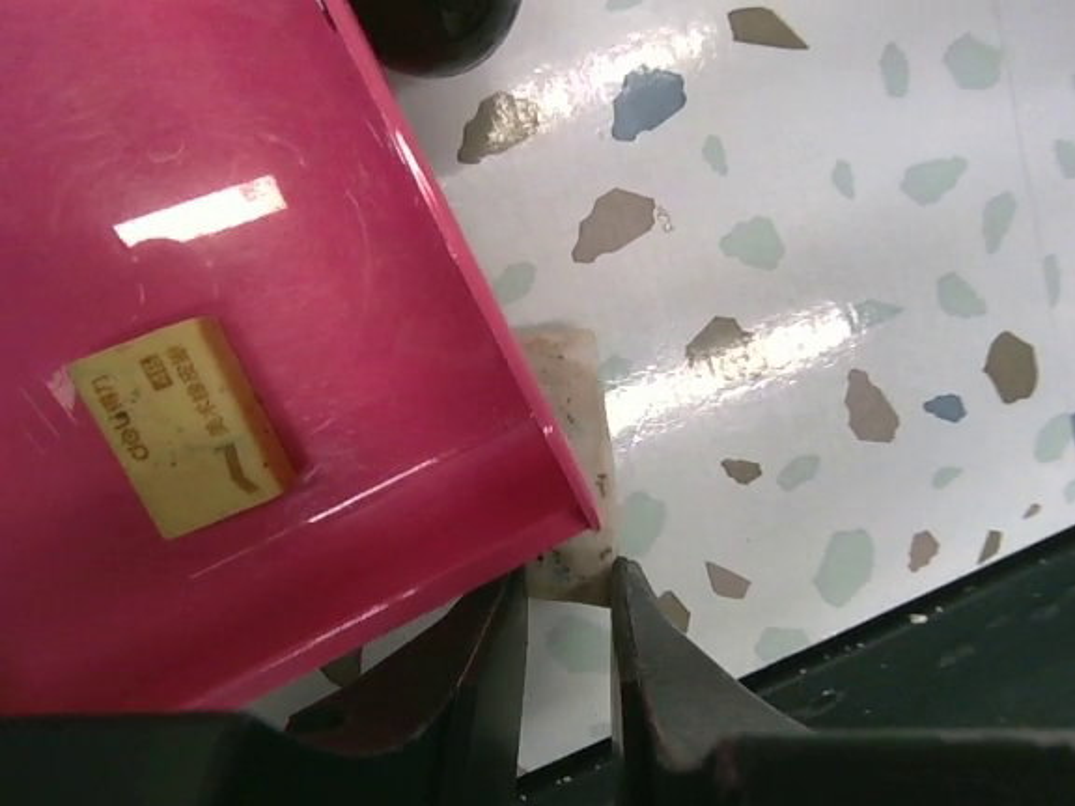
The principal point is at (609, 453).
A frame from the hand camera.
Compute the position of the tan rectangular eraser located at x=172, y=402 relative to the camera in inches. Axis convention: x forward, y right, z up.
(5.2, -3.1, 0.4)
